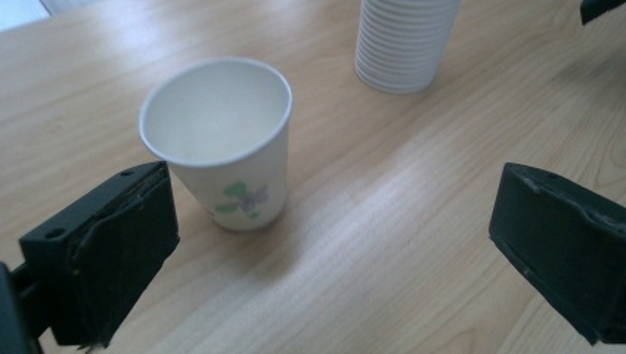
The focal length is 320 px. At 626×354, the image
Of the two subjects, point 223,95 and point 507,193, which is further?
point 223,95

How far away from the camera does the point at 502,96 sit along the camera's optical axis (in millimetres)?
270

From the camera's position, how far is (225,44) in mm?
324

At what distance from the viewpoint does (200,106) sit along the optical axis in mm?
182

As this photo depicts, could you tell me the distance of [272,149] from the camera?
143 millimetres

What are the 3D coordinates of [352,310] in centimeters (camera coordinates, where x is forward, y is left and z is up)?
(17.1, -2.1, -7.1)

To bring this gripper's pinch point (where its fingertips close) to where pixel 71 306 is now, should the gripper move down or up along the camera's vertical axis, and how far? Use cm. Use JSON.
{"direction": "down", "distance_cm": 2.2}

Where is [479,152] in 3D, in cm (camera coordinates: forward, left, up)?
(23.4, -12.2, 1.8)

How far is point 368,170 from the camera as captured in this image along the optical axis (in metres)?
0.226

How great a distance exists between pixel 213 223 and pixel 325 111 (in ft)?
0.413

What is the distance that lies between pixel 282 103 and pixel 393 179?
0.318ft

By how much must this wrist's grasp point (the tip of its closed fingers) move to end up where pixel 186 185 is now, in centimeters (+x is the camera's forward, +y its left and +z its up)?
(4.7, 7.3, -0.2)

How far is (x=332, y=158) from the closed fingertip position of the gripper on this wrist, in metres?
0.123

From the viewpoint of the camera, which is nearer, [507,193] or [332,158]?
[507,193]

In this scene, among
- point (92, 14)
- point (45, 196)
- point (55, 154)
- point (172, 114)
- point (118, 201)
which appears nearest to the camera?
point (118, 201)

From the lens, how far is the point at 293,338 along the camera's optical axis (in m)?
0.164

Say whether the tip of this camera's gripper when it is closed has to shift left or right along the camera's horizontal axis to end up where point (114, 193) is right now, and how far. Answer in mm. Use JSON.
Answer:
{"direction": "left", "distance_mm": 54}

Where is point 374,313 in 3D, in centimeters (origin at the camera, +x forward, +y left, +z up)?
(17.0, -3.3, -7.3)

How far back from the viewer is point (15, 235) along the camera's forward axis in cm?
20.2

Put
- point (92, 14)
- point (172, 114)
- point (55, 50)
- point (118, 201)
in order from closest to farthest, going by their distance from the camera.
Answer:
point (118, 201)
point (172, 114)
point (55, 50)
point (92, 14)

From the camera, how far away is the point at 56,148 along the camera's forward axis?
0.805 feet

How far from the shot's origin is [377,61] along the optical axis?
25.7cm

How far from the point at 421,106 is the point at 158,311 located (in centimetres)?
23.5

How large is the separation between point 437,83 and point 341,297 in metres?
0.206

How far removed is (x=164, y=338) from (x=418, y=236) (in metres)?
0.152

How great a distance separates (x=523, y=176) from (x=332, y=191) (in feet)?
0.469
